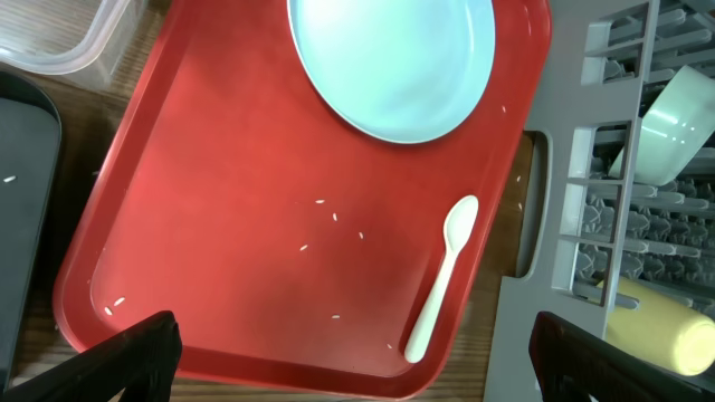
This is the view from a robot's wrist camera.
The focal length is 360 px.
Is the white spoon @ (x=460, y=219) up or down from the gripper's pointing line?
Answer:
down
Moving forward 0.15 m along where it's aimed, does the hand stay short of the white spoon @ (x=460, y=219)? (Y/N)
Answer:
Y
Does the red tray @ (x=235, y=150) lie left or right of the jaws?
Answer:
left
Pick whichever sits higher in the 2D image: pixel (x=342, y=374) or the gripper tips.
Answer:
the gripper tips
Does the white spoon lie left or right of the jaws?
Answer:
right
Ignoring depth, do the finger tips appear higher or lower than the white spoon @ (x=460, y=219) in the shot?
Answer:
lower
